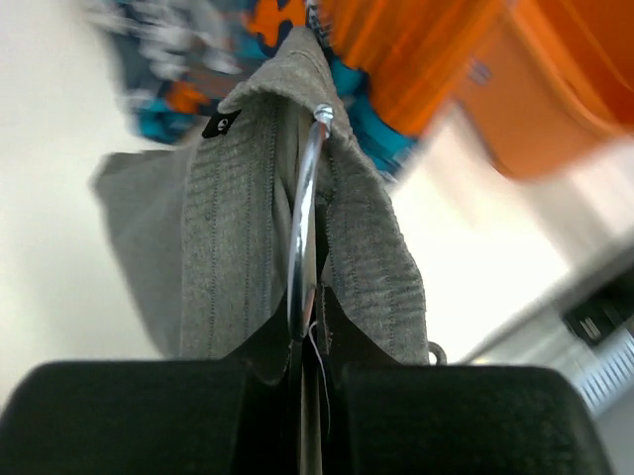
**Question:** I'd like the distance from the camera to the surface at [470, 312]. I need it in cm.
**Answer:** Approx. 49.8 cm

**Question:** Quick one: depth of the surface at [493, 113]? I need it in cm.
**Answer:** Approx. 51.2 cm

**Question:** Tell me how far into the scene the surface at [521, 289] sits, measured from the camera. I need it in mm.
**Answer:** Approx. 523 mm

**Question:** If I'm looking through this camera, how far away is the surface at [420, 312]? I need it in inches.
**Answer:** Approx. 7.3 in

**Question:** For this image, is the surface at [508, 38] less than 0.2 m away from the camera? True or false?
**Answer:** False

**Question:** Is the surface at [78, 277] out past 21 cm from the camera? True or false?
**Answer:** True

